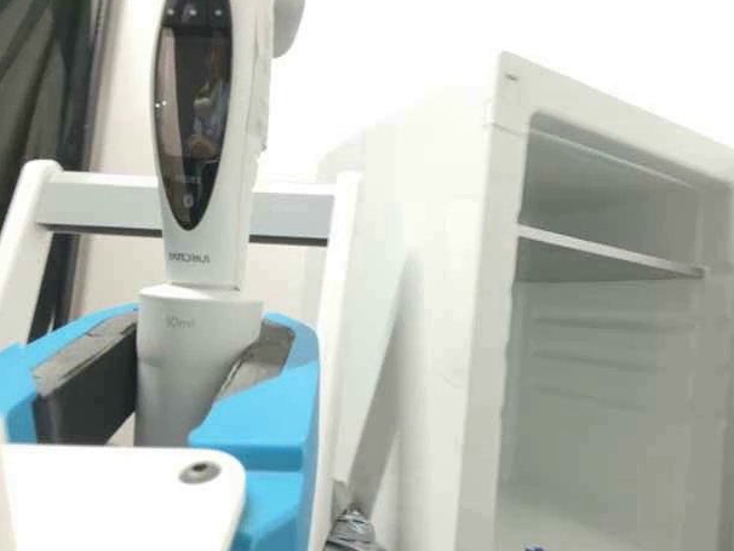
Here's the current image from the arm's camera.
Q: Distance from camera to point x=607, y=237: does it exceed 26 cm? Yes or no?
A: Yes
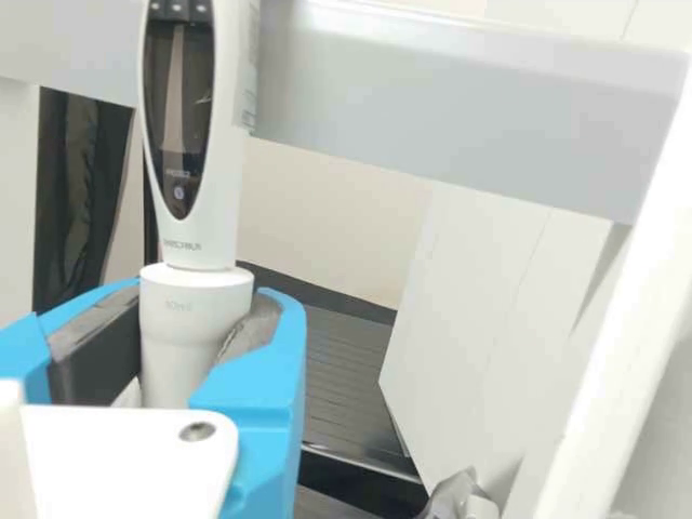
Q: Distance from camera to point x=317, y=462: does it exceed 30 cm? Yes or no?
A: Yes
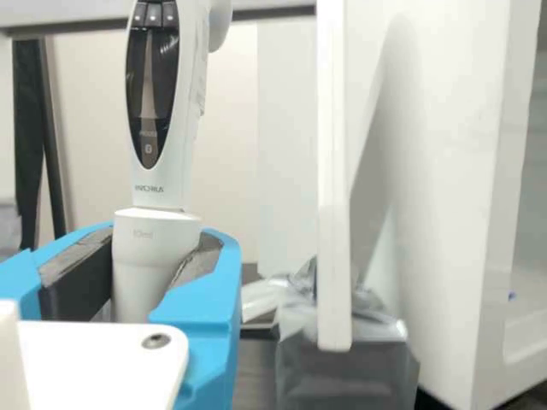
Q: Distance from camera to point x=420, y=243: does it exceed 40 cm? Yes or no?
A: No
